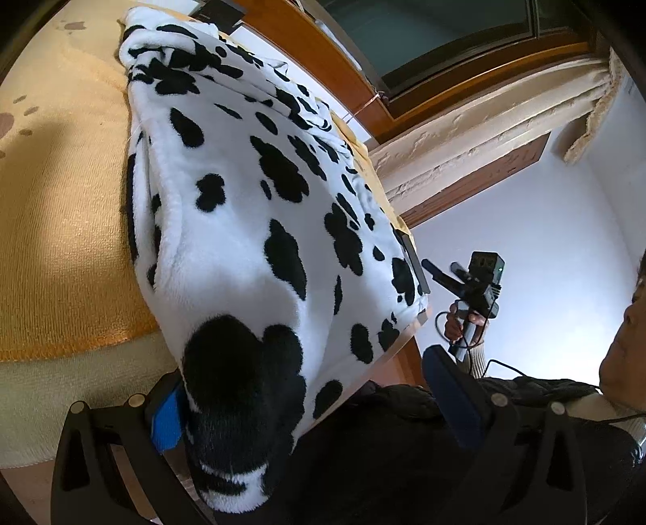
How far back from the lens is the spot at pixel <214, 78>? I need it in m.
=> 0.200 meters
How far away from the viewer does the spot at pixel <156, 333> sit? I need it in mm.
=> 97 millimeters
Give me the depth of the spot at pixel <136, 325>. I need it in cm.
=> 9.0 centimeters
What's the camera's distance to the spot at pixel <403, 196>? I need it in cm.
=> 103.8 centimeters
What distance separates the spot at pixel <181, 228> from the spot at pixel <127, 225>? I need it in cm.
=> 3.9 centimeters
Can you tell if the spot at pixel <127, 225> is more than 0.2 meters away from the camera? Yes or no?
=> no
